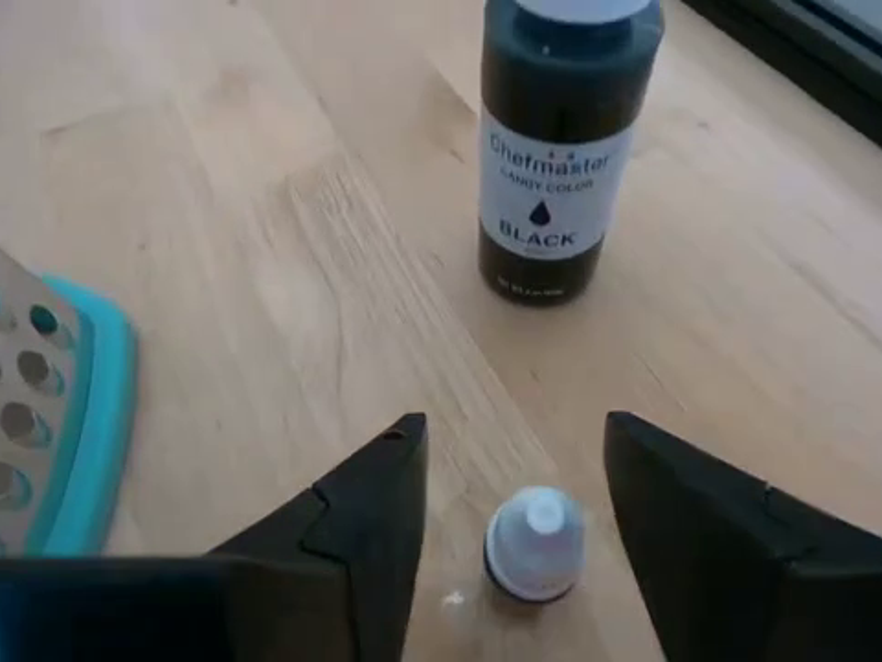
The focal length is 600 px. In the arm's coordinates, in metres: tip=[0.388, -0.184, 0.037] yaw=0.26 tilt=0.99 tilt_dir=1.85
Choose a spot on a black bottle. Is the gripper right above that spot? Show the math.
Black bottle: at (565, 136)
Where the gripper would land: (507, 506)
Offset right in the image ≈ 0.011 m
Offset up in the image ≈ 0.051 m
Image right, in the arm's axes = (cos(yaw), sin(yaw)) = (cos(0.26), sin(0.26)) = (0.966, 0.257)
Image up, in the arm's axes = (-sin(yaw), cos(yaw)) = (-0.257, 0.966)
Move = offset right × image right + offset up × image up = 0.011 × (0.966, 0.257) + 0.051 × (-0.257, 0.966) = (-0.002, 0.052) m
New position = tip + move = (0.388, -0.184) + (-0.002, 0.052) = (0.386, -0.132) m
Length of the move = √((-0.002)² + 0.052²) = 0.052 m
Lined up (within 0.02 m)? 0.052 ≥ 0.02, so no
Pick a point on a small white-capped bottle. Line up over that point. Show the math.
Small white-capped bottle: at (531, 541)
Where the gripper would land: (507, 506)
Offset right in the image ≈ 0.002 m
Offset up in the image ≈ -0.021 m
Image right, in the arm's axes = (cos(yaw), sin(yaw)) = (cos(0.26), sin(0.26)) = (0.966, 0.257)
Image up, in the arm's axes = (-sin(yaw), cos(yaw)) = (-0.257, 0.966)
Move = offset right × image right + offset up × image up = 0.002 × (0.966, 0.257) + (-0.021) × (-0.257, 0.966) = (0.007, -0.020) m
New position = tip + move = (0.388, -0.184) + (0.007, -0.020) = (0.395, -0.204) m
Length of the move = √(0.007² + (-0.020)²) = 0.021 m
Already lined up (within 0.02 m)? 0.021 ≥ 0.02, so no
